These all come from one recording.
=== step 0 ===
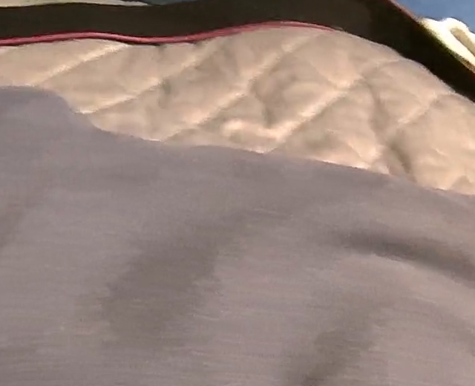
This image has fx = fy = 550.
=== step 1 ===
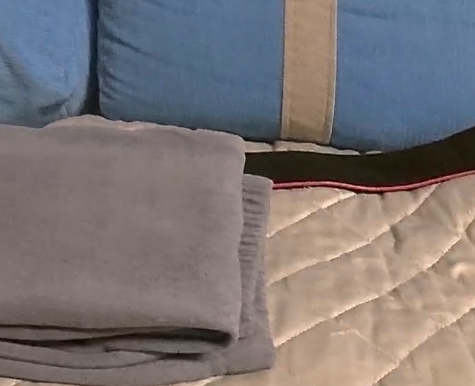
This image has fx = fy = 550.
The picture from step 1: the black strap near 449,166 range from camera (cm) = 40.7
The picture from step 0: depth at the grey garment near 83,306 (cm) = 15.9
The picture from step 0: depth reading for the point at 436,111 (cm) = 35.6
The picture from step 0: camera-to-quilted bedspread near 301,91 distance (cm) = 32.8
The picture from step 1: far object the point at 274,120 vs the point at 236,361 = point at 274,120
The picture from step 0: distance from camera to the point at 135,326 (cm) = 15.8
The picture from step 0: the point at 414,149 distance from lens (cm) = 31.3
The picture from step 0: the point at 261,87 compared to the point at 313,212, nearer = point at 313,212
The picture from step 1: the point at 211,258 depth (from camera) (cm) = 23.5
